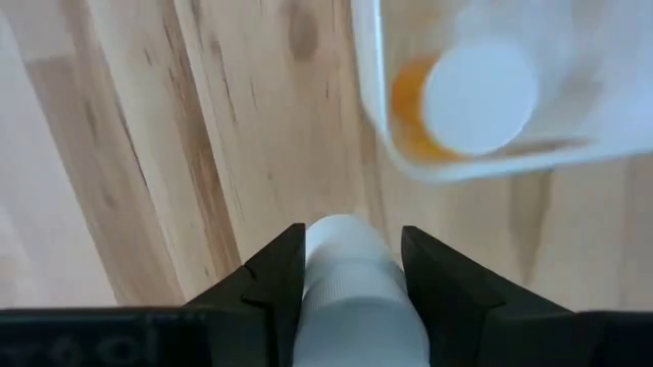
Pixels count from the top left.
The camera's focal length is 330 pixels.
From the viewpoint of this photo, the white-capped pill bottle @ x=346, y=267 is 3.4 inches away.
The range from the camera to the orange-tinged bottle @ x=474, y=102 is 5.1 inches.
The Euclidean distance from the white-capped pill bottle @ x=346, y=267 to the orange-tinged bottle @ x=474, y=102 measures 3.5 inches.
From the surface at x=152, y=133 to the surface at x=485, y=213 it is 8.4 inches.
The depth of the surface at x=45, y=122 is 7.3 inches.
